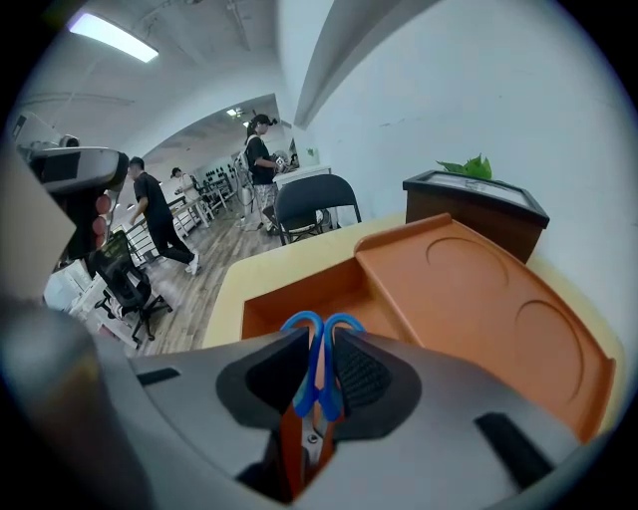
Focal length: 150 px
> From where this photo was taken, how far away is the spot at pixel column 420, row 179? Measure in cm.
About 21.3 centimeters.
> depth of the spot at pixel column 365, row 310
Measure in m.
About 0.173 meters.
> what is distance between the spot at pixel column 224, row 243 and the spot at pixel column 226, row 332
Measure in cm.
About 256.8 centimeters.
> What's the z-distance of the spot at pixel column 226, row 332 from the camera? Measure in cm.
About 19.4 centimeters.
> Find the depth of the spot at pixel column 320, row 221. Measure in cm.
About 121.4 centimeters.
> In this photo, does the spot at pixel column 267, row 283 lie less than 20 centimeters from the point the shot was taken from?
No.
